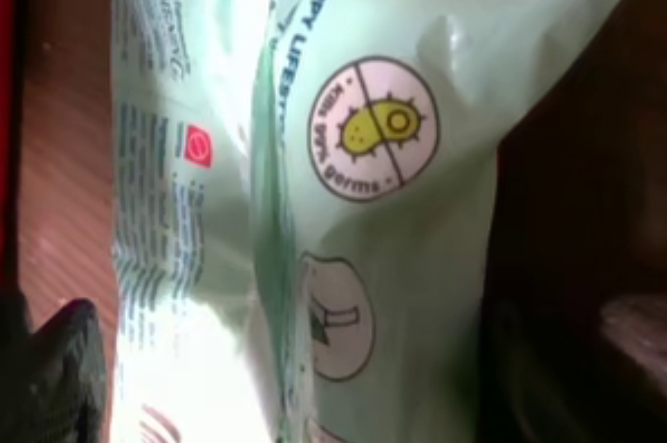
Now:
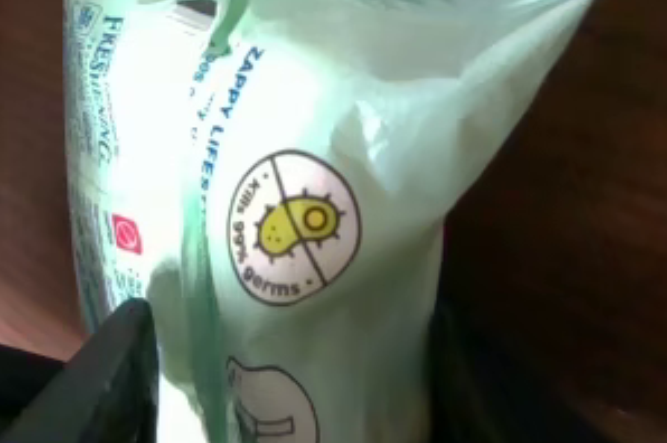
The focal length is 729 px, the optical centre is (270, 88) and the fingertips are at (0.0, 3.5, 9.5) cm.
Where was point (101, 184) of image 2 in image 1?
[177, 98]
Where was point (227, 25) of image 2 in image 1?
out of view
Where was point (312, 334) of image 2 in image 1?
[379, 233]
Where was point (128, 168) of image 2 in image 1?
[200, 83]
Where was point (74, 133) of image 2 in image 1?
[141, 51]
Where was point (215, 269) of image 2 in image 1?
[292, 172]
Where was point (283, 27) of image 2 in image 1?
out of view
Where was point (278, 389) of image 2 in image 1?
[345, 282]
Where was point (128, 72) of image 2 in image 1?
out of view
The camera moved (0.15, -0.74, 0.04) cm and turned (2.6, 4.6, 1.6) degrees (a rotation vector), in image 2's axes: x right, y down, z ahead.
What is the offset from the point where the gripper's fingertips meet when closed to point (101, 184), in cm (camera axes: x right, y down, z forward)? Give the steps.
Match in image 1: (177, 98)
Lens distortion: small
Without the rotation = (177, 98) rotated by (-2.6, -4.6, -1.6) degrees = (117, 135)
Shift in y = 135 - 184 = -49 px
Pixels from centre = 135 - 88 = 47 px
Depth = (focal length · move down - pixels from centre · move ahead) / shift = (729 · (-0.74) - 47 · 0.04) / (-49) = (-539.46 - 1.88) / (-49) = -541.34 / (-49) = 11.0 cm
Right of the camera = (x - centre x) · depth / focal length = (101 - 270) · 11.0 / 729 = -2.6 cm
Down from the camera = (y - centre y) · depth / focal length = (184 - 88) · 11.0 / 729 = 1.4 cm
Offset = (right, down, depth) - fingertips = (-2.6, 1.4, 11.0) - (0.0, 3.5, 9.5) = (-2.6, -2.1, 1.5) cm
Between the fingers? no
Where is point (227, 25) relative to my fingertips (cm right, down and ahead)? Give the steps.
Match in image 1: out of view, so can't triangulate
Depth ≈ 9.1 cm
Right of the camera = (x - centre x) · depth / focal length = (227 - 270) · 9.1 / 729 = -0.5 cm
Down from the camera = (y - centre y) · depth / focal length = (25 - 88) · 9.1 / 729 = -0.8 cm
Offset = (right, down, depth) - fingertips = (-0.5, -0.8, 9.1) - (0.0, 3.5, 9.5) = (-0.5, -4.3, -0.4) cm
Between the fingers? no
